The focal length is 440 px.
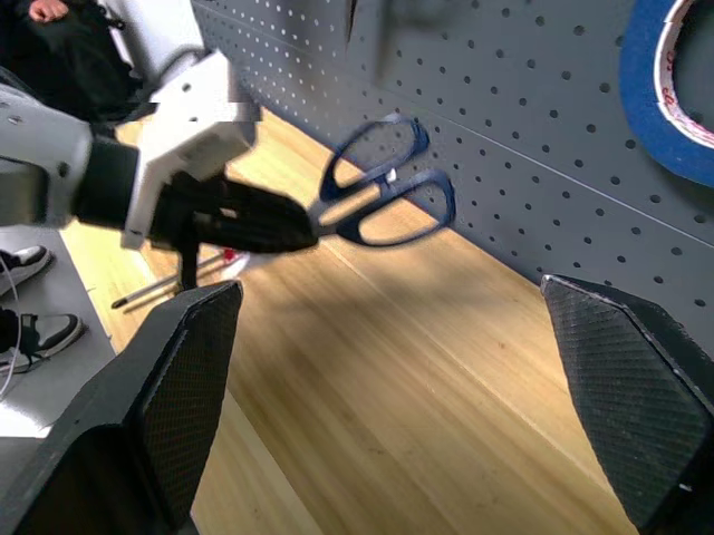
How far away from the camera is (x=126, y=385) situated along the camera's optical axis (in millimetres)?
63

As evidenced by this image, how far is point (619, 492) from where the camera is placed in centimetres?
7.5

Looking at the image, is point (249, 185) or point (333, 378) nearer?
point (249, 185)

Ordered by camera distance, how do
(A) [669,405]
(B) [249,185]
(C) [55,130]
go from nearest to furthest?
(A) [669,405], (C) [55,130], (B) [249,185]

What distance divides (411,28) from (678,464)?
372 mm

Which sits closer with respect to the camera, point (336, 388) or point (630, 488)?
point (630, 488)

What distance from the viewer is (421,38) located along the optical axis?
14.02 inches

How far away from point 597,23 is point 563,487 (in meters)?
0.27

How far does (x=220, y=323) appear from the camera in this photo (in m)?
0.09

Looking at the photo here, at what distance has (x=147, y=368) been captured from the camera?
0.07 metres

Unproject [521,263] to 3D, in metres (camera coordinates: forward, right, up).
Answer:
(0.401, 0.155, 0.002)

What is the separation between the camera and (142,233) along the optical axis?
0.774 ft

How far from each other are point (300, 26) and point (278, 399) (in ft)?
1.32

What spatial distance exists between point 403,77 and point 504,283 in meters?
0.20

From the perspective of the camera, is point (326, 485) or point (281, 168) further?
point (281, 168)

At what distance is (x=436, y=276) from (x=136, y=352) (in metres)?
0.33

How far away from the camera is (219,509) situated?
10.29 inches

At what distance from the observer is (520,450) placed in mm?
271

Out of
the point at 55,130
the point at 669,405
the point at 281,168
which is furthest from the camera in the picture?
the point at 281,168

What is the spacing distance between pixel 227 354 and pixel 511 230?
346 mm

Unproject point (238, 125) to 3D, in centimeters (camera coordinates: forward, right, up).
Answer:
(20.8, -5.4, 6.7)

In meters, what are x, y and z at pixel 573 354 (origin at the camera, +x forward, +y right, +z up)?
(0.090, 0.046, -0.018)

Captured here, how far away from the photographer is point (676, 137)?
234mm
